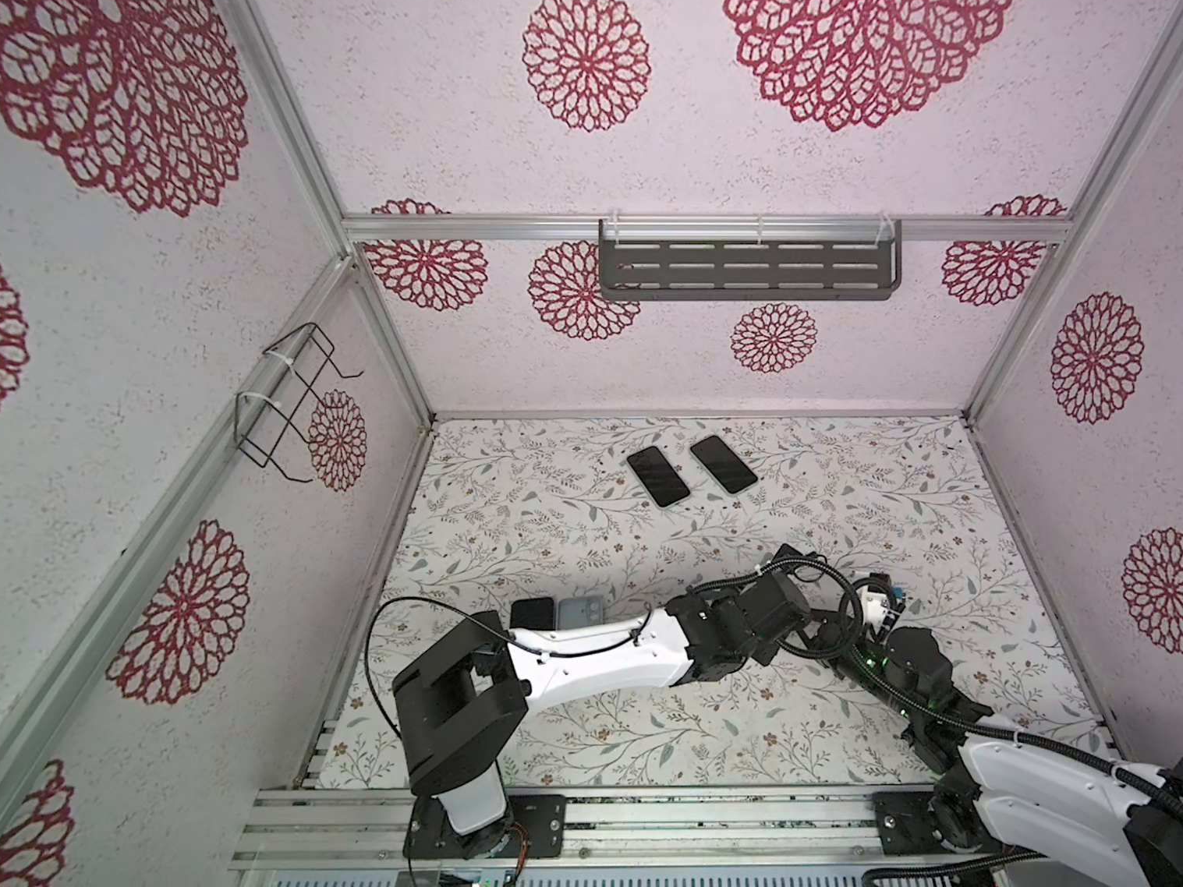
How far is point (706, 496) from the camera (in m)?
1.10
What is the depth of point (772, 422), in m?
1.23
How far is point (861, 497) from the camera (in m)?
1.10
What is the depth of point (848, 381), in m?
1.23
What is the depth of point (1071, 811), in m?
0.52
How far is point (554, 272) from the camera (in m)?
1.02
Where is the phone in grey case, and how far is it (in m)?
(664, 483), 1.119 m
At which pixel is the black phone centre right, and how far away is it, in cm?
(723, 462), 114.6 cm
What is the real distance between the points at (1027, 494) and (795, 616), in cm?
75.8
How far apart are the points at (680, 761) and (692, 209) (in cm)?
84.0
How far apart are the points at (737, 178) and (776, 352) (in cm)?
36.8
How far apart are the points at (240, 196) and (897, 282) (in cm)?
92.7
